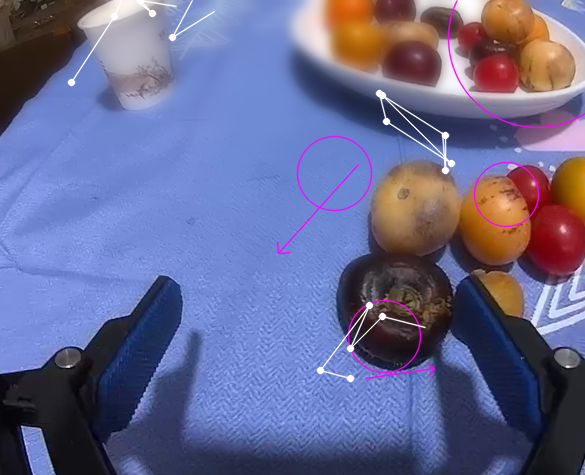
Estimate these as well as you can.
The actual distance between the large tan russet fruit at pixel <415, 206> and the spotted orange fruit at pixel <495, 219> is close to 34 mm.
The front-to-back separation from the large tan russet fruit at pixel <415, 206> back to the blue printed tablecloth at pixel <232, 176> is 68 mm.
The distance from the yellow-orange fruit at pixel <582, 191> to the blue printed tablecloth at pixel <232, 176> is 188 mm.
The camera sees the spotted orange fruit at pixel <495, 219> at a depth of 135 mm.
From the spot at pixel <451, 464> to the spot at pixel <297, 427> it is 58 mm.
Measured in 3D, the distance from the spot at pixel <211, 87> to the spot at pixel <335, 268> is 195 mm.
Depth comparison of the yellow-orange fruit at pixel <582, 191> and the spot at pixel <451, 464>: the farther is the yellow-orange fruit at pixel <582, 191>.
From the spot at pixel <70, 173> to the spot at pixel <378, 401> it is 235 mm.
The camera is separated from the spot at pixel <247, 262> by 175 mm.
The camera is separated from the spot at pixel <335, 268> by 168 mm.
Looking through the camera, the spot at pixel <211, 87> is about 281 mm away.
